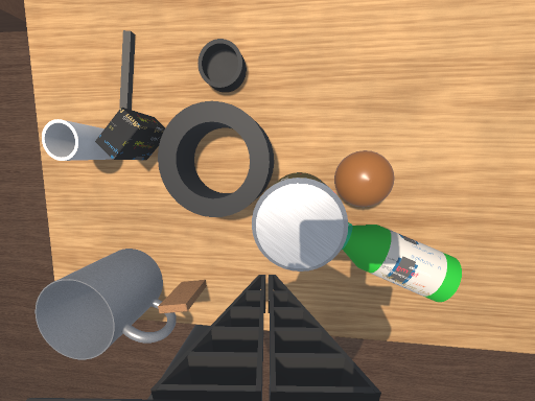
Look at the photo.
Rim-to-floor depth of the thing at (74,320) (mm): 90
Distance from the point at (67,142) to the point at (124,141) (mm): 84
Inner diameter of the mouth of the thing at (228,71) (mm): 39
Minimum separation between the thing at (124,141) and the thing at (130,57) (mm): 16
